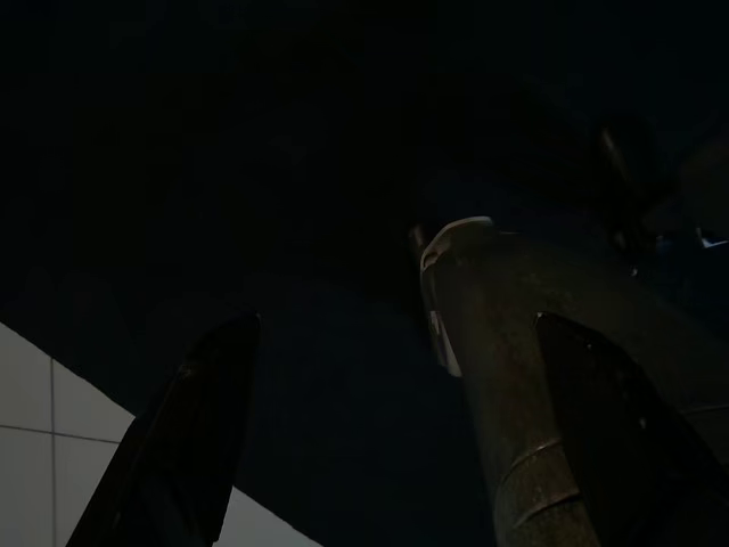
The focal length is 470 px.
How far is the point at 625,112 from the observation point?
587 mm

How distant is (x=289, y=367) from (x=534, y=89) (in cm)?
47.9

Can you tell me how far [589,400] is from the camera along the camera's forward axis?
85 millimetres

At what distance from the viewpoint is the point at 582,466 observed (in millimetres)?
87

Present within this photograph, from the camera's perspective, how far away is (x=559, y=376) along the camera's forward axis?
98 mm

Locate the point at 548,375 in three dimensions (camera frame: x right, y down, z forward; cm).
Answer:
(4.1, 2.4, 10.7)

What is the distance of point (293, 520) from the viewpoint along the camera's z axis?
665 millimetres

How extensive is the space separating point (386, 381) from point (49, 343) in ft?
1.577

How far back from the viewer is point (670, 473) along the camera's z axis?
6.4cm

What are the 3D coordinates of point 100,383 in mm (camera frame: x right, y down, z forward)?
(-388, 164, 669)

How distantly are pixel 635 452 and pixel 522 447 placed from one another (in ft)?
0.142

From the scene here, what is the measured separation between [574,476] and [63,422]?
810 millimetres

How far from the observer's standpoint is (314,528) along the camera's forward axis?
666 mm

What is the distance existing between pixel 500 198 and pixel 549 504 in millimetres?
537

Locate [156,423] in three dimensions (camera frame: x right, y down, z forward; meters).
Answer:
(-0.032, 0.023, 0.070)

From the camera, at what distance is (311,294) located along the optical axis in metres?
0.611

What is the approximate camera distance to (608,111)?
0.587 metres
